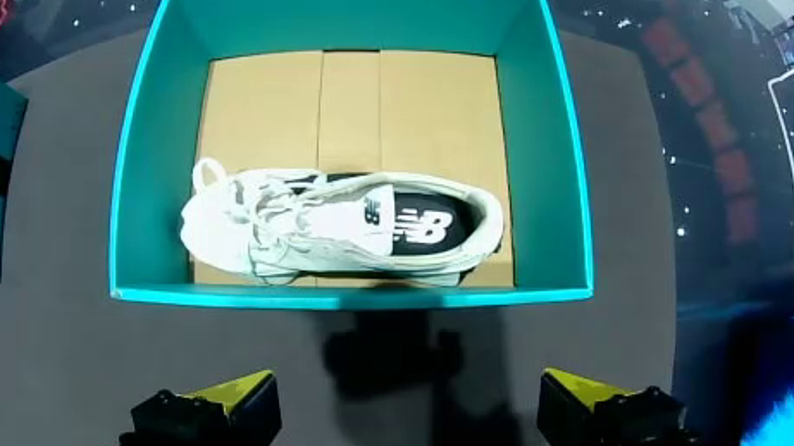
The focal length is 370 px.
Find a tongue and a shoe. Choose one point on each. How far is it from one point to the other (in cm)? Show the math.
Tongue: at (360, 221), depth ≈ 27.0 cm
Shoe: at (266, 224), depth ≈ 26.7 cm
Gap in the image plane ≈ 7.4 cm
Depth gap = 27.0 - 26.7 = 0.3 cm
Distance = √(gap in the image plane² + depth gap²) = √(7.4² + 0.3²) = 7.4 cm
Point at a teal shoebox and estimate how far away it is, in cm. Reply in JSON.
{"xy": [303, 6], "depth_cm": 30.1}
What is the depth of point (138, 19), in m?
0.356
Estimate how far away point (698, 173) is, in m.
0.461
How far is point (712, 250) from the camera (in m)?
0.450
